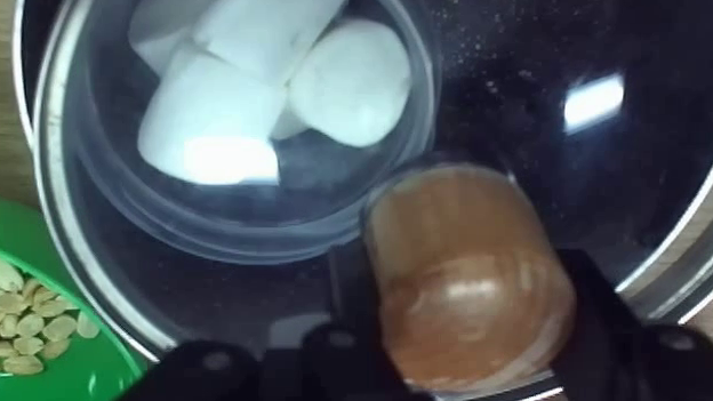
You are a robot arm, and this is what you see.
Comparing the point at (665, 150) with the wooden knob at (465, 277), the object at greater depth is the point at (665, 150).
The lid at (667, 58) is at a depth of 19.5 centimetres.
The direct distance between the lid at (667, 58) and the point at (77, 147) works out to 13.6 centimetres.
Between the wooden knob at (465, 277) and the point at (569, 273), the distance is 2.1 centimetres.
